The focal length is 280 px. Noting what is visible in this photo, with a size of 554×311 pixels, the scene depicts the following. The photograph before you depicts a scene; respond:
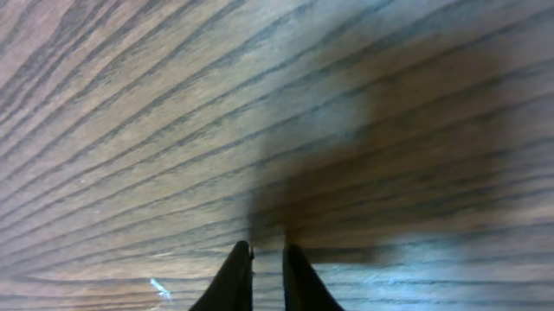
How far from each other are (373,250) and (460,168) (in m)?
0.036

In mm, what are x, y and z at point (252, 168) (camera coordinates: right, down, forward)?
(-8, 5, 95)

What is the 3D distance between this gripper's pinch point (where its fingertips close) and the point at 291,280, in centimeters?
2.0

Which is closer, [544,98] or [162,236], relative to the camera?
[544,98]

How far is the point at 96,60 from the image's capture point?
103mm

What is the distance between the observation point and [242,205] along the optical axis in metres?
0.100

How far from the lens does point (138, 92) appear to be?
10.1cm

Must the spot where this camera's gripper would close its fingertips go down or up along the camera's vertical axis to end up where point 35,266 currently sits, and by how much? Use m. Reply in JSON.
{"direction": "down", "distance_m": 0.031}

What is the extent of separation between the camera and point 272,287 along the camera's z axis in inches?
4.24

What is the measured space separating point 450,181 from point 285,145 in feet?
0.155

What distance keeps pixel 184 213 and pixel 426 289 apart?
0.089m

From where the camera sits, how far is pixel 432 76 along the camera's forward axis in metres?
0.070

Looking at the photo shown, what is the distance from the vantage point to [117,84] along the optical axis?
103mm

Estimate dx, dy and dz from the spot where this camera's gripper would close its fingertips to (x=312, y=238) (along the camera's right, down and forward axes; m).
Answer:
(0.013, -0.006, 0.000)

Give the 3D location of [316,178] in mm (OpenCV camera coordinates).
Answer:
(13, 8, 88)

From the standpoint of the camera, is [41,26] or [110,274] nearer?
[41,26]

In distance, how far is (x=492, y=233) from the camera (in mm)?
76

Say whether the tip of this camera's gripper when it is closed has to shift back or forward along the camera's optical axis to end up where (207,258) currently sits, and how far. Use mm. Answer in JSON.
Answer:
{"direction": "forward", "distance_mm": 20}

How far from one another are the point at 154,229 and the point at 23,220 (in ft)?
0.299

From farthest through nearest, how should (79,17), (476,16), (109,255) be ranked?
(109,255) > (79,17) > (476,16)

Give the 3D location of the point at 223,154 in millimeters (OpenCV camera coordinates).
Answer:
(-18, 0, 97)

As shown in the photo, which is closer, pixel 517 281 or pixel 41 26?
pixel 517 281

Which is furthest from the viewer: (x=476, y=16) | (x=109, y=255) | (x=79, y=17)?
(x=109, y=255)

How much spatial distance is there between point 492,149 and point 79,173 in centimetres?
15.3

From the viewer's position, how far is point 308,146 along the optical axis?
86mm

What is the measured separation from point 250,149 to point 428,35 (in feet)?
0.192

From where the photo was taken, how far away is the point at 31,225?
0.493ft
